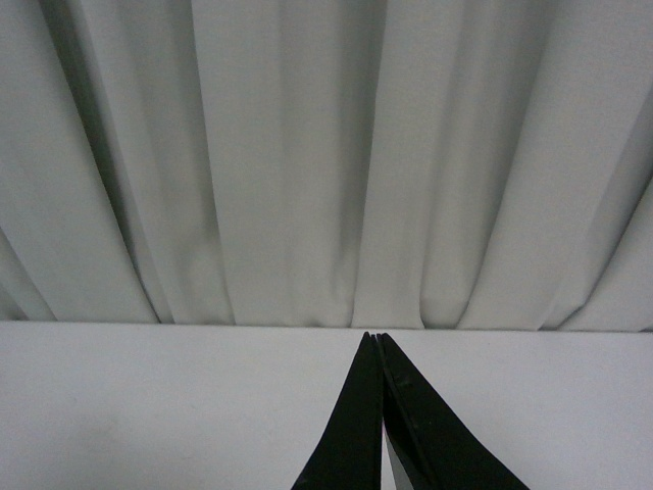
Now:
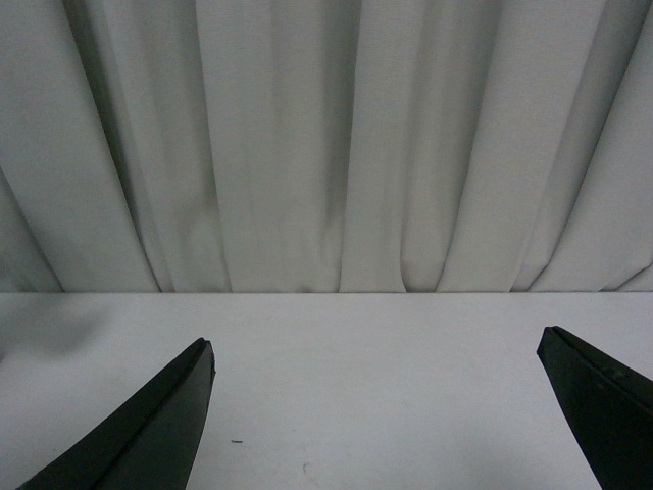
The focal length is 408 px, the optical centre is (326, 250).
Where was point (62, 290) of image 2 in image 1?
[55, 319]
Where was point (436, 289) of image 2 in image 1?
[457, 326]
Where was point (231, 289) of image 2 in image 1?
[234, 322]
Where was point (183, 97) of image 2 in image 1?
[180, 120]
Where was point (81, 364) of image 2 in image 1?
[68, 411]
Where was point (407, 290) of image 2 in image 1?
[425, 326]
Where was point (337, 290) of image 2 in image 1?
[349, 325]
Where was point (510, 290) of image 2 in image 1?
[539, 329]
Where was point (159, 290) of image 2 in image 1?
[158, 321]
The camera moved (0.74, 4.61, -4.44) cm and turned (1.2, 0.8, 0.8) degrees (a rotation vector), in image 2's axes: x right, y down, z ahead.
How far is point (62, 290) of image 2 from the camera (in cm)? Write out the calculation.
Same point in image 1: (55, 319)
Lens distortion: small
Without the rotation = (55, 319) rotated by (-1.2, -0.8, -0.8) degrees = (47, 332)
Shift in y = 332 - 290 = 42 px
Pixels from centre = 332 - 250 = 82 px
Depth = (focal length × move down - pixels from centre × move ahead) / shift = (408 × 4.61 - 82 × (-4.44)) / 42 = (1880.88 - (-364.08)) / 42 = 2244.96 / 42 = 53.5 cm
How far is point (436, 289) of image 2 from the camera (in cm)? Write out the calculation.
Same point in image 1: (457, 326)
Lens distortion: small
Without the rotation = (457, 326) rotated by (-1.2, -0.8, -0.8) degrees = (452, 333)
Shift in y = 333 - 289 = 44 px
Pixels from centre = 333 - 250 = 83 px
Depth = (focal length × move down - pixels from centre × move ahead) / shift = (408 × 4.61 - 83 × (-4.44)) / 44 = (1880.88 - (-368.52)) / 44 = 2249.4 / 44 = 51.1 cm
